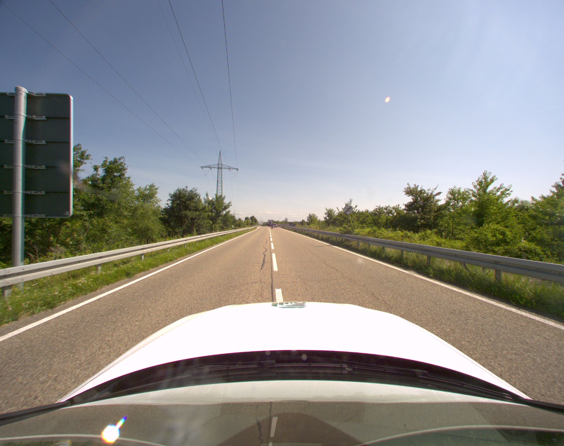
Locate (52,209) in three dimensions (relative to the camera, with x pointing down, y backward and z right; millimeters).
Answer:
(-320, -5646, -6249)

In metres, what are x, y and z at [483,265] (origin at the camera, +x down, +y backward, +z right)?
(0.99, -4.87, 4.55)

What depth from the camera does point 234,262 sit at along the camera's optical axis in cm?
831

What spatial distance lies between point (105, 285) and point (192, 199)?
26.1 m

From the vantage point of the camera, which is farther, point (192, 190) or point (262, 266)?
point (192, 190)

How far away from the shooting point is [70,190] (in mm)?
5633

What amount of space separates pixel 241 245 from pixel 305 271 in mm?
9321

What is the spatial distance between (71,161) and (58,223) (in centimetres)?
1102

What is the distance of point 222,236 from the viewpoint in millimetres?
21317

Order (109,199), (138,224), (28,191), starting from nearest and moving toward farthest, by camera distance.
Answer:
1. (28,191)
2. (109,199)
3. (138,224)

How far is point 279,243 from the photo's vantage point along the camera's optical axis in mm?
15948

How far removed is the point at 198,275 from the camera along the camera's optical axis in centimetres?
618

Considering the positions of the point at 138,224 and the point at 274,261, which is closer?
the point at 274,261

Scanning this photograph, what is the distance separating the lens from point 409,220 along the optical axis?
1744 centimetres

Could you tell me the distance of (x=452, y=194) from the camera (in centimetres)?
1575

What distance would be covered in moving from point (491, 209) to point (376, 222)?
517 inches

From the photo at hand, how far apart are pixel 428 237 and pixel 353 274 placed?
30.6 ft

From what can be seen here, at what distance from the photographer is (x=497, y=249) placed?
25.7ft

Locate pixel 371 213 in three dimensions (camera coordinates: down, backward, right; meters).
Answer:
(-0.96, -25.75, 10.50)

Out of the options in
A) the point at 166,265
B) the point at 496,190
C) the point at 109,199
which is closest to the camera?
the point at 166,265

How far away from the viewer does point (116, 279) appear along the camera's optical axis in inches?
221

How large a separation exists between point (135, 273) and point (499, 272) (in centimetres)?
931

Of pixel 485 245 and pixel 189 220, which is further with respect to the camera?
pixel 189 220
